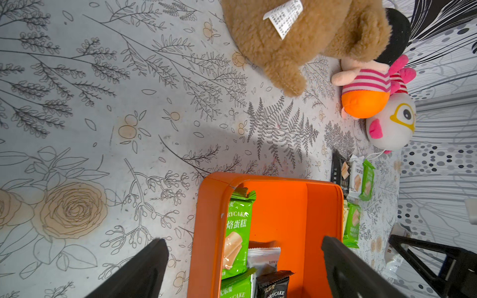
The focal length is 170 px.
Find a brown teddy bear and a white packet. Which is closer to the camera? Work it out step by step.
Brown teddy bear: pixel (325, 23), depth ≈ 14.9 cm
White packet: pixel (356, 160), depth ≈ 35.6 cm
Compare the depths: 14.9 < 35.6
Answer: brown teddy bear
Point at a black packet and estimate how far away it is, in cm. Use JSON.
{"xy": [272, 283], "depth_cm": 18.2}
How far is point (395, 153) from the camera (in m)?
0.54
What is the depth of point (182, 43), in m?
0.17
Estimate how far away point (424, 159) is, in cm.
58.5
